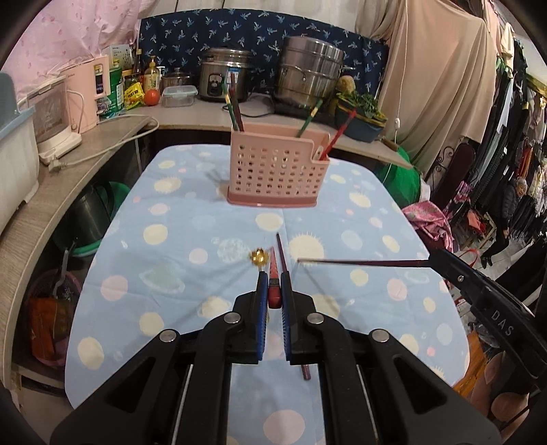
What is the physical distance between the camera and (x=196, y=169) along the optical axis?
1.549 feet

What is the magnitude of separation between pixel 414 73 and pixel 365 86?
342mm

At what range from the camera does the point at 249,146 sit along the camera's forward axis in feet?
1.07

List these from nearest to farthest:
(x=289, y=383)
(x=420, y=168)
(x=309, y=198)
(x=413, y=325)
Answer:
(x=289, y=383) → (x=413, y=325) → (x=309, y=198) → (x=420, y=168)

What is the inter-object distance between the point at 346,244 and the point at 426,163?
1247 millimetres

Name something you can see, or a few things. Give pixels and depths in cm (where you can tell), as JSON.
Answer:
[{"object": "pink perforated holder", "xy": [274, 168], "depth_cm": 35.8}, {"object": "dark maroon chopstick", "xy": [362, 263]}]

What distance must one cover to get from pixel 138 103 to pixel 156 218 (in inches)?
28.71

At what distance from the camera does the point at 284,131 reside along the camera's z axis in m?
0.37

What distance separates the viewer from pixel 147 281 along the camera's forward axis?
0.25 metres

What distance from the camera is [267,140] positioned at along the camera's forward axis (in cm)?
31.8

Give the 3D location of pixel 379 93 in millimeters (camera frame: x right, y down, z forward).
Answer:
(612, -744, 943)

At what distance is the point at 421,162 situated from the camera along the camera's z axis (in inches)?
45.21

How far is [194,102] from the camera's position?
30.57 inches

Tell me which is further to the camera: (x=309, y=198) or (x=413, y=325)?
(x=309, y=198)

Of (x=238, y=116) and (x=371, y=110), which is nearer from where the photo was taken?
(x=238, y=116)

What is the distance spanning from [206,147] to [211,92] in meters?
0.41

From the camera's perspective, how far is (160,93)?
2.689ft

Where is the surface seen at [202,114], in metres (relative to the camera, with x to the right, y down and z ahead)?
(-0.264, -0.395, 0.667)
